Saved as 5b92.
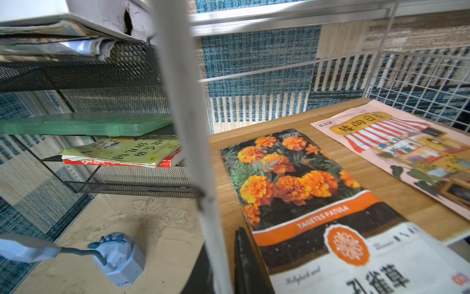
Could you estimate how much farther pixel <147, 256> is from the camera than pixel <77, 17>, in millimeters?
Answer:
~232 mm
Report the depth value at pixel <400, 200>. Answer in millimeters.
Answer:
~126 mm
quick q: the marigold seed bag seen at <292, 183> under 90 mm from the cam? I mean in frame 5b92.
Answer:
No
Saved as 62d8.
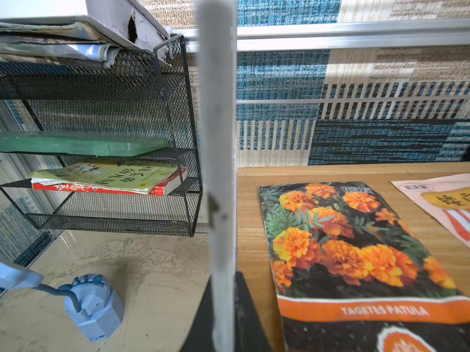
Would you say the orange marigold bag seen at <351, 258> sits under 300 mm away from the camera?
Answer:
Yes
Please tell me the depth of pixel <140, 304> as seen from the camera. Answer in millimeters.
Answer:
~349 mm
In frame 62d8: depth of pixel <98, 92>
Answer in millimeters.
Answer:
~365 mm
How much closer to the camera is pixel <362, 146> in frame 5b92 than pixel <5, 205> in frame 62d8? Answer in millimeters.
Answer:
233 mm
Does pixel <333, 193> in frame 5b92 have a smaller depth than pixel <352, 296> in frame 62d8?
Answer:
No
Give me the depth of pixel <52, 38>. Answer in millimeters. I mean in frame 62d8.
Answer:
~146 mm
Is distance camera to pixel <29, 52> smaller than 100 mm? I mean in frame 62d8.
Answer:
No
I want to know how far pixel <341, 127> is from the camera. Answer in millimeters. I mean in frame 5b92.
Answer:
~212 mm
